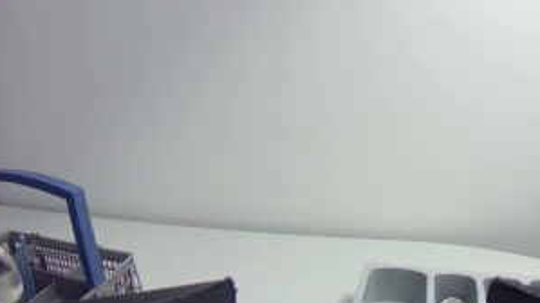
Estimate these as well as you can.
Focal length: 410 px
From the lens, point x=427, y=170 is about 28.8 inches away.
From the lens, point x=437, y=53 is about 27.1 inches away.
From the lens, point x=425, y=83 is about 27.7 inches away.
